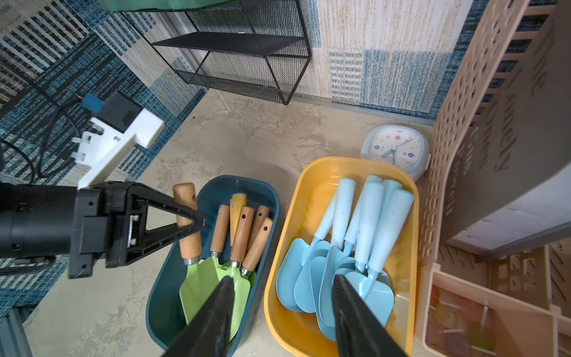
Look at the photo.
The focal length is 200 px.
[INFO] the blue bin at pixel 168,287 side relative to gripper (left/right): Left.
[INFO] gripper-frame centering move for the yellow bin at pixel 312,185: Right by 50 millimetres / down by 82 millimetres.
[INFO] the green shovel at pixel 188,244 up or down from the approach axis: Down.
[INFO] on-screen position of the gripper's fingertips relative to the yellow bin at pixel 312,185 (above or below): Below.
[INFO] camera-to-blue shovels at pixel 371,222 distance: 268 millimetres.
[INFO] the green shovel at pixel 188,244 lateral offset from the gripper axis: Left by 119 millimetres.
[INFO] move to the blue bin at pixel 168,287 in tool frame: Left by 185 millimetres / down by 206 millimetres / forward by 151 millimetres.
